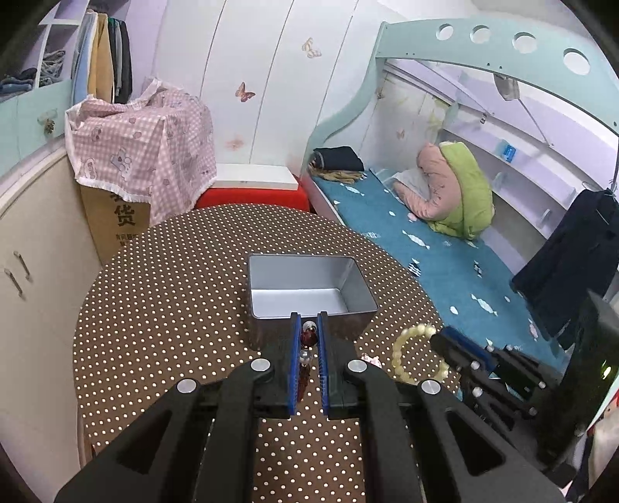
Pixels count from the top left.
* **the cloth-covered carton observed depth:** 610 millimetres
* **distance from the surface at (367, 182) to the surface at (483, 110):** 1217 millimetres
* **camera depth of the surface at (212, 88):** 1094 millimetres
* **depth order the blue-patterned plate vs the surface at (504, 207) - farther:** no blue-patterned plate in this image
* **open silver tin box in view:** YES
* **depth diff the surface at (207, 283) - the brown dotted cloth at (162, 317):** 60 millimetres
